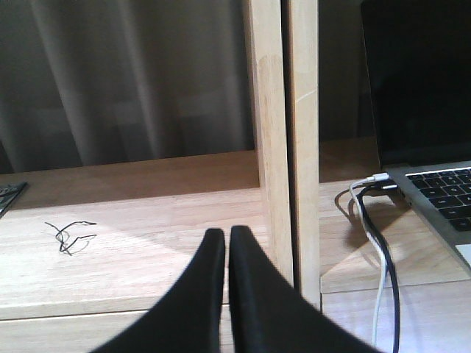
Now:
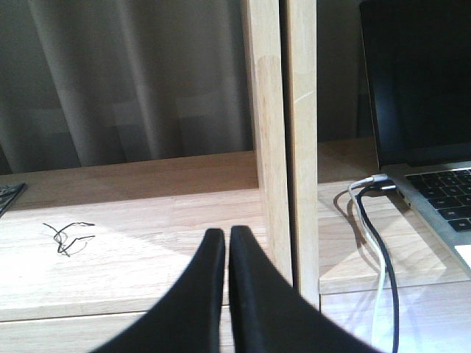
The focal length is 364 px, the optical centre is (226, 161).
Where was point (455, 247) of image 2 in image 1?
[456, 246]
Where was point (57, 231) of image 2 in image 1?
[58, 230]
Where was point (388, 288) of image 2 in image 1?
[389, 287]
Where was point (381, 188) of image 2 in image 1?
[382, 188]
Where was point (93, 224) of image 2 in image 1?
[95, 223]
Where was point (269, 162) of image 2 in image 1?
[271, 162]
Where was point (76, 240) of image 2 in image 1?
[78, 239]
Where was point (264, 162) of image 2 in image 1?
[265, 162]
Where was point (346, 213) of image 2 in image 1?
[348, 212]
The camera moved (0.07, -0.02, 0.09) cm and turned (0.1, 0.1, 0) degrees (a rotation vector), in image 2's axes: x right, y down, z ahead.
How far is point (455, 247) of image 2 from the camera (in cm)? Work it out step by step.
Match in image 1: (456, 246)
Lens distortion: small
Corrected for the turn = (456, 246) rotated by (-0.1, -0.1, 0) degrees = (455, 247)
Shift in x = 455 − 455 = 0 px, too small to triangulate
Depth by eye ≈ 33.1 cm
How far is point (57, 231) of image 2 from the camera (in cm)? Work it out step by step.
Match in image 1: (58, 230)
Lens distortion: small
Corrected for the turn = (58, 230) rotated by (-0.1, -0.1, 0) degrees = (57, 231)
Shift in x = 57 − 57 = 0 px, too small to triangulate
Depth by eye ≈ 44.4 cm
